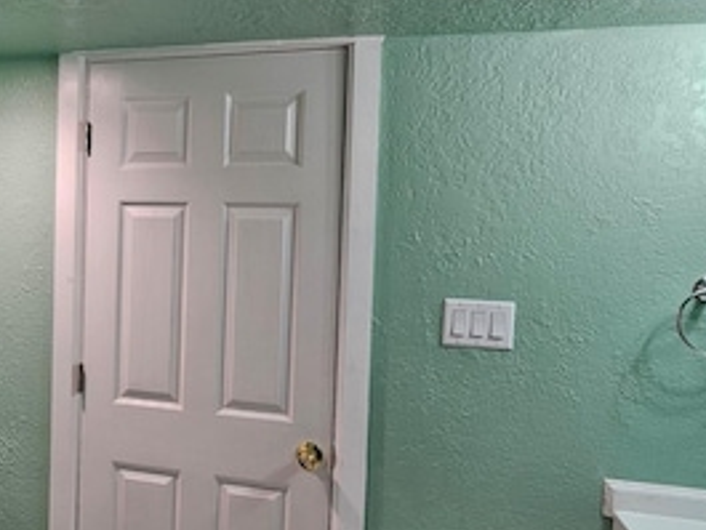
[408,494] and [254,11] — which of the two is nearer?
[254,11]

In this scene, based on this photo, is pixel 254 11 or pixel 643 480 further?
pixel 643 480

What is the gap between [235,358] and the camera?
6.29 feet

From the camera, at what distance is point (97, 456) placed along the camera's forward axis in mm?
1924

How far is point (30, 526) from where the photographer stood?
76.3 inches

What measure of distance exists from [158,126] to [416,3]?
77cm

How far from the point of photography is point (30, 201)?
1.90 metres

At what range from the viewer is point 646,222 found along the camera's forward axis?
1897 mm

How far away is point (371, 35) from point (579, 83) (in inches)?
20.5

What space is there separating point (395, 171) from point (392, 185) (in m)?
0.04

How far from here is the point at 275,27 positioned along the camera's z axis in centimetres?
176

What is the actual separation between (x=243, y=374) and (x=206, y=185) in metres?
0.55

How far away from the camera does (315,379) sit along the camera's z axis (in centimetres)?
192

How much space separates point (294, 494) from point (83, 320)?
31.0 inches

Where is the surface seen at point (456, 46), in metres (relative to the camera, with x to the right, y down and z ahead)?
(0.24, -0.57, 1.88)

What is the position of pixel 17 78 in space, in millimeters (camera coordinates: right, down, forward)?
(-1033, -580, 1883)

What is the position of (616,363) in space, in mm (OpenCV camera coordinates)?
(602, 240, 1907)

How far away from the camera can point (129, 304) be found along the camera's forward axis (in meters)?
1.91

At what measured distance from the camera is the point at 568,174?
1.89 metres

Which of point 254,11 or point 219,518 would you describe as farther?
point 219,518

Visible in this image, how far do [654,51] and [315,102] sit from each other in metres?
0.81
